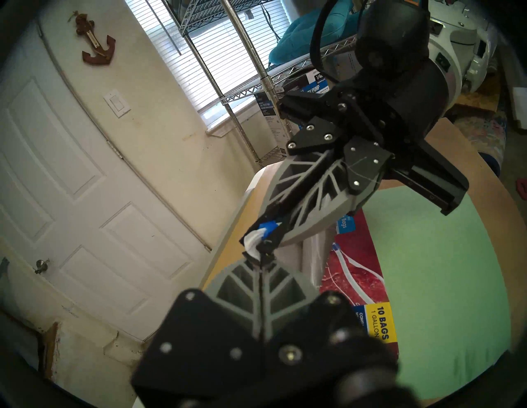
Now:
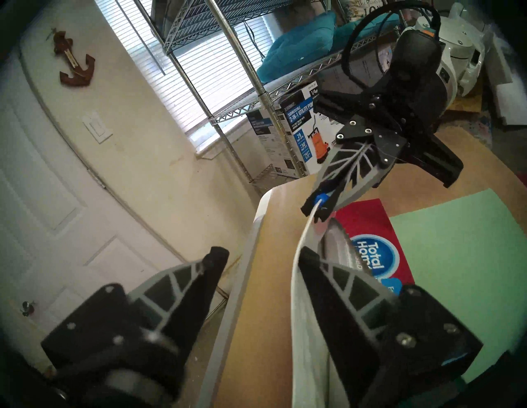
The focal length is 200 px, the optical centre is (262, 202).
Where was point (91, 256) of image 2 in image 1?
[107, 220]
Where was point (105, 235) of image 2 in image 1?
[121, 201]
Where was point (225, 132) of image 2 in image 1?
[235, 111]
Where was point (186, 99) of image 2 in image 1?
[200, 79]
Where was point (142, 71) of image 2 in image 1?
[160, 51]
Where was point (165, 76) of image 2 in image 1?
[181, 56]
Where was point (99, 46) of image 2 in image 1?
[120, 27]
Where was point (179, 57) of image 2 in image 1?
[194, 38]
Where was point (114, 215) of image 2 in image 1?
[129, 183]
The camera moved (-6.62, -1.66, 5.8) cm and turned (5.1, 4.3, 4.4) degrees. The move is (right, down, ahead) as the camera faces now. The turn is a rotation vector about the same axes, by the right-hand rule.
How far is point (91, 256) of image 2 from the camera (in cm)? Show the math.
Match in image 1: (107, 220)
Lens distortion: too large to triangulate
Depth by eye ≈ 80.2 cm
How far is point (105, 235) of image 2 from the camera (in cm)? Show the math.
Match in image 1: (121, 201)
Lens distortion: too large to triangulate
Depth by eye ≈ 82.2 cm
